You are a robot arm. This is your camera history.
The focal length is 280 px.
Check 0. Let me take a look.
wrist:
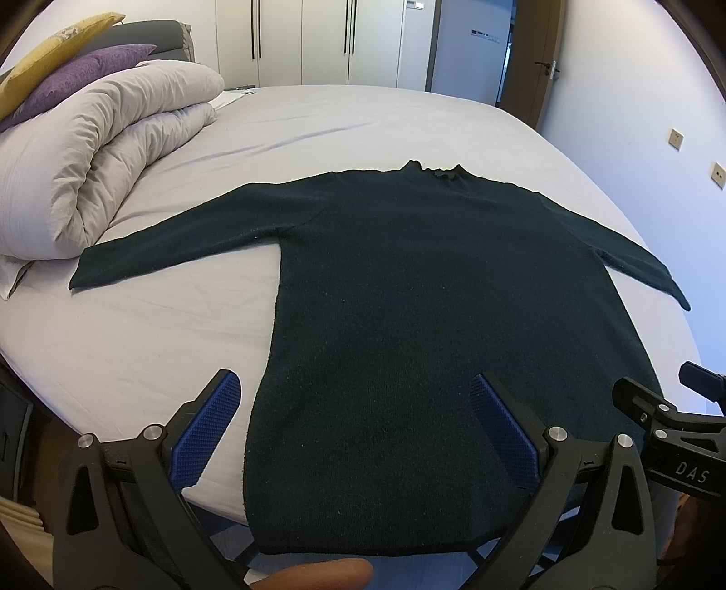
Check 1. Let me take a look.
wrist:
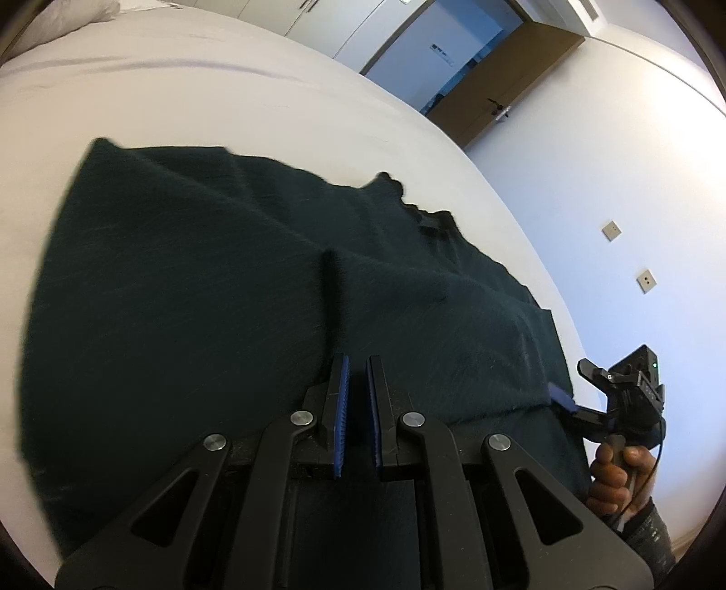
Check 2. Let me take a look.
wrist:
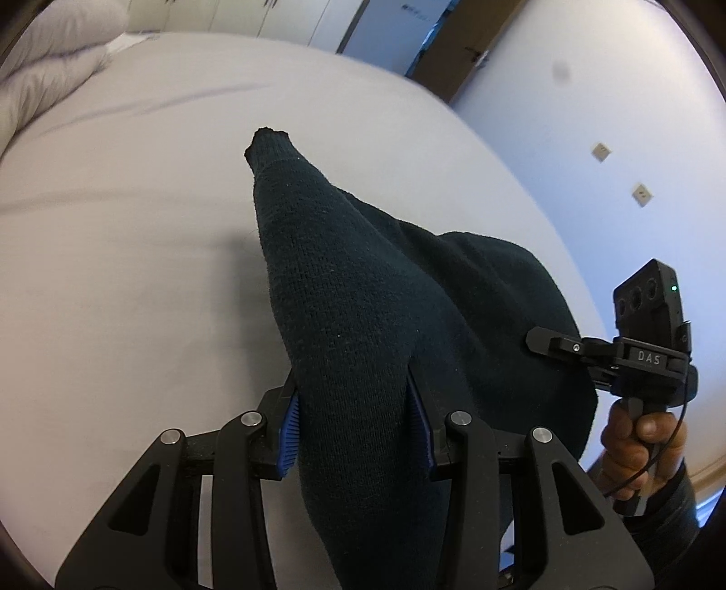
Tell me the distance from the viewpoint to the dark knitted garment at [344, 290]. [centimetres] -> That's 10.6 cm.
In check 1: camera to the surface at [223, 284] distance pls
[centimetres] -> I'd estimate 11.3 cm.
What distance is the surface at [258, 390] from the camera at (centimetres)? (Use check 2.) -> I'd estimate 16.0 cm.
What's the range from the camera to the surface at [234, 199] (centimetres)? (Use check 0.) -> Somewhere near 28.9 cm.
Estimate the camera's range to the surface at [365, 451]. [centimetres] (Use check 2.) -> The surface at [365, 451] sits about 8.8 cm away.
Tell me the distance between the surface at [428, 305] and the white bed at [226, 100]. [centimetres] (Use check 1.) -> Best guess: 30.8 cm.
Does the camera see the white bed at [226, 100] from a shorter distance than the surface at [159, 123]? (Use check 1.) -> no
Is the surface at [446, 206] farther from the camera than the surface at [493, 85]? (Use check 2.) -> no
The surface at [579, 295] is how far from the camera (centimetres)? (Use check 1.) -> The camera is 115.6 cm from the surface at [579, 295].
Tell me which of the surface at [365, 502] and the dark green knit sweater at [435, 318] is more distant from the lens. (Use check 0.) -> The dark green knit sweater at [435, 318] sits farther back.
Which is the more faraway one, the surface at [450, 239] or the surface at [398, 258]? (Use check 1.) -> The surface at [450, 239] is farther.
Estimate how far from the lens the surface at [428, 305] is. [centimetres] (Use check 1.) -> Close to 19.4 cm.
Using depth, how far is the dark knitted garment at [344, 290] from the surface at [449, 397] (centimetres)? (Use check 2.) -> Just about 5.4 cm.
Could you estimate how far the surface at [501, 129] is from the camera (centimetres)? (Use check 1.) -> The camera is 179.5 cm from the surface at [501, 129].
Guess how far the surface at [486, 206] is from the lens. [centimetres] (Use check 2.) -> The surface at [486, 206] sits about 48.8 cm away.
